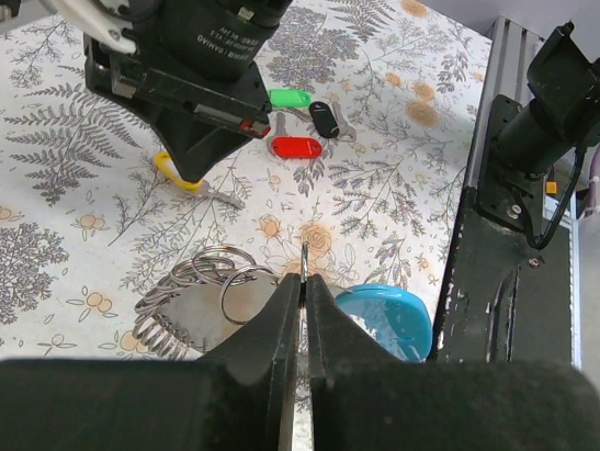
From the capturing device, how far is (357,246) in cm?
35.5

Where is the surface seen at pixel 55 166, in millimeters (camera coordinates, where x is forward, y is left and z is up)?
(322, 183, 44)

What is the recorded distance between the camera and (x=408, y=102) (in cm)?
47.4

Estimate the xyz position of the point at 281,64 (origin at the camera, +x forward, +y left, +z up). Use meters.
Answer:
(0.451, 0.019, 0.170)

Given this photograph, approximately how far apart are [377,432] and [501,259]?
0.40 m

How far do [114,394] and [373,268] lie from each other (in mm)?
324

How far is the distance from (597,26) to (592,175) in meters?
0.21

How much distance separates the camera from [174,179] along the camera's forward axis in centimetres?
33.7

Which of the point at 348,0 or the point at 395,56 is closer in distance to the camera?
the point at 395,56

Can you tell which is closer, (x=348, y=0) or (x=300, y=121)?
(x=300, y=121)

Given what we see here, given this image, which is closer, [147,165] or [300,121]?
[147,165]

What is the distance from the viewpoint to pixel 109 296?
0.28 meters

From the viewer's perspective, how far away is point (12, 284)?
0.890 ft

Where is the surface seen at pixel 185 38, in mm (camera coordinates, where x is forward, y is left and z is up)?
(208, 55, 90)

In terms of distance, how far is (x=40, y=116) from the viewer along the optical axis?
34.0cm

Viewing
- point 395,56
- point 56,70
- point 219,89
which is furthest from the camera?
point 395,56

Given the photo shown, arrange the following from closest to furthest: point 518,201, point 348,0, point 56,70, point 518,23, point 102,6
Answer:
point 102,6 → point 56,70 → point 518,201 → point 348,0 → point 518,23

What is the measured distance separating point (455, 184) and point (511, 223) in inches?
2.55

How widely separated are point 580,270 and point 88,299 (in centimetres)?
43.1

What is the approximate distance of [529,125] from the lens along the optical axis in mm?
411

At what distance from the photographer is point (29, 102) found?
0.34m

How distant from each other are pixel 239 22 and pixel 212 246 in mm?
167

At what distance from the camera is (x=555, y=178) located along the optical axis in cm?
47.4
